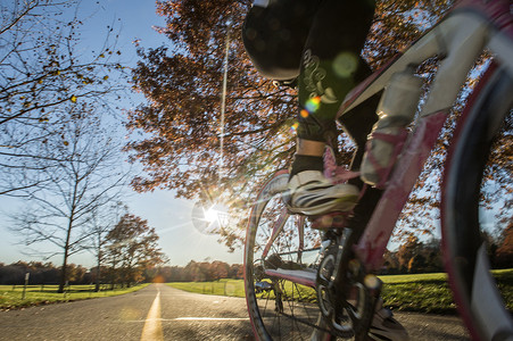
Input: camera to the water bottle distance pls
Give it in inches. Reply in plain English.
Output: The camera is 23.1 inches from the water bottle.
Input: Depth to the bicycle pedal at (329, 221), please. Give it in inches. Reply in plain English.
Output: The camera is 27.7 inches from the bicycle pedal at (329, 221).
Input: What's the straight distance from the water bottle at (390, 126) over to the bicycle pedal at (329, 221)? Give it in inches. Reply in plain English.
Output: Around 8.6 inches.
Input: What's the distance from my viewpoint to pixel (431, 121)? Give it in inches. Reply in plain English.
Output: I'd estimate 21.6 inches.
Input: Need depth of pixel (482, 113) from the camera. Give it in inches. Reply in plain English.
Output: Close to 17.1 inches.
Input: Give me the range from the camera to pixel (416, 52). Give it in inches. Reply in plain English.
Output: About 23.7 inches.
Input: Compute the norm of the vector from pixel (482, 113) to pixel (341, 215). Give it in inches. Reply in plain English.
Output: Estimated: 12.3 inches.
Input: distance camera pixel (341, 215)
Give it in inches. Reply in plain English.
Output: Close to 27.0 inches.
